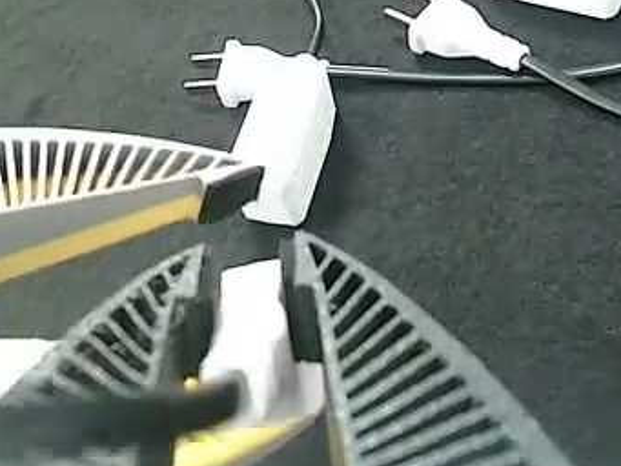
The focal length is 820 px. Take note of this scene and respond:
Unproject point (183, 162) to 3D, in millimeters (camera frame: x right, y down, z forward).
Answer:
(-28, -15, 177)

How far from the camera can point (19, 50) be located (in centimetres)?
34.4

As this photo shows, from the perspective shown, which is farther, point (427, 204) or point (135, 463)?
point (427, 204)

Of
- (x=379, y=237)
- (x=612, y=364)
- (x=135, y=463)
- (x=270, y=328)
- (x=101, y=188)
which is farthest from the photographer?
(x=379, y=237)

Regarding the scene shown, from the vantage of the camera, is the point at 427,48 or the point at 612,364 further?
the point at 427,48

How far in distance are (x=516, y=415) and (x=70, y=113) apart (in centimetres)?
26.0

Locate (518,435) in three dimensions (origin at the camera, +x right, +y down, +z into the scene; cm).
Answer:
(2.2, 2.2, 9.1)

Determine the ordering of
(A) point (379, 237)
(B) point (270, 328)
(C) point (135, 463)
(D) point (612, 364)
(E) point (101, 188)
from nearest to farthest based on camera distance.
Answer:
(C) point (135, 463)
(B) point (270, 328)
(E) point (101, 188)
(D) point (612, 364)
(A) point (379, 237)

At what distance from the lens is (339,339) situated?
0.355 feet

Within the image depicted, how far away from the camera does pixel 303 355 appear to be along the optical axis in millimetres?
121

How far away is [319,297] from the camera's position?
0.117 m

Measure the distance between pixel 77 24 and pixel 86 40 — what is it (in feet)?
0.039

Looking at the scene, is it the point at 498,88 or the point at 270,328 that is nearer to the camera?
the point at 270,328

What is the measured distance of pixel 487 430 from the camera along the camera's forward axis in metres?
0.093

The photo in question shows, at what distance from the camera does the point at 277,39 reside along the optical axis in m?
0.308

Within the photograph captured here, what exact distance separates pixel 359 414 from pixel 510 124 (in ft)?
0.607

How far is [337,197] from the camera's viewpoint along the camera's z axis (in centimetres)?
26.7

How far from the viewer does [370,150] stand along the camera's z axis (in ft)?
0.893

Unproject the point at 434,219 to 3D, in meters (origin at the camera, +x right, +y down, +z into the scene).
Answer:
(0.038, -0.004, 0.254)

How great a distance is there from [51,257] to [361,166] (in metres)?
0.126

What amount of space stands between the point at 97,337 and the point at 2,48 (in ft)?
0.912

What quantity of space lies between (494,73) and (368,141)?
0.155 ft

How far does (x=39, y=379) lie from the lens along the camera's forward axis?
98 millimetres
